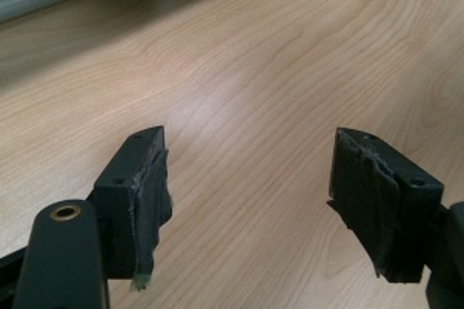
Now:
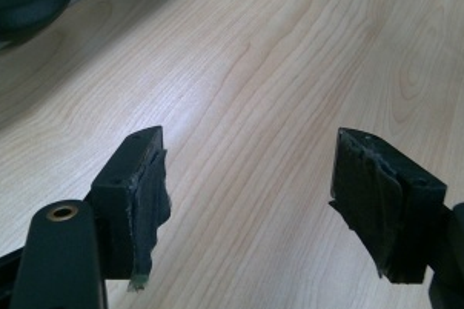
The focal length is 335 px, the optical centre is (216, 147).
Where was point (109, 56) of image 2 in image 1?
[184, 14]
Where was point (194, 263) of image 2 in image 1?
[229, 188]
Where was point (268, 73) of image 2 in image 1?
[314, 58]
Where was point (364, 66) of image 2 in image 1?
[401, 73]
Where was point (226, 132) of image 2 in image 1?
[272, 95]
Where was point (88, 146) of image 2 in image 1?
[157, 77]
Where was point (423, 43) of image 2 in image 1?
[459, 67]
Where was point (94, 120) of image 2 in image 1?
[165, 59]
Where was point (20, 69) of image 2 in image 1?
[112, 7]
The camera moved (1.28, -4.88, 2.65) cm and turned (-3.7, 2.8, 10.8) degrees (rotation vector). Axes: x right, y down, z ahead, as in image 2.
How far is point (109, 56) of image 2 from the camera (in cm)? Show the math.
Match in image 1: (184, 14)
Lens distortion: small
Corrected for the turn = (184, 14) rotated by (3.7, -2.8, -10.8) degrees = (139, -2)
Shift in y = -2 - 56 = -58 px
Pixels from centre = -2 - 147 = -149 px
Depth = (focal length * move down - pixels from centre * move ahead) / shift = (335 * (-4.88) - (-149) * 2.65) / (-58) = (-1634.8 - (-394.85)) / (-58) = -1239.95 / (-58) = 21.4 cm
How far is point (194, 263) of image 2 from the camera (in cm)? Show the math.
Match in image 1: (229, 188)
Lens distortion: small
Corrected for the turn = (229, 188) rotated by (3.7, -2.8, -10.8) degrees = (218, 165)
Shift in y = 165 - 263 = -98 px
Pixels from centre = 165 - 147 = 18 px
Depth = (focal length * move down - pixels from centre * move ahead) / shift = (335 * (-4.88) - 18 * 2.65) / (-98) = (-1634.8 - 47.7) / (-98) = -1682.5 / (-98) = 17.2 cm
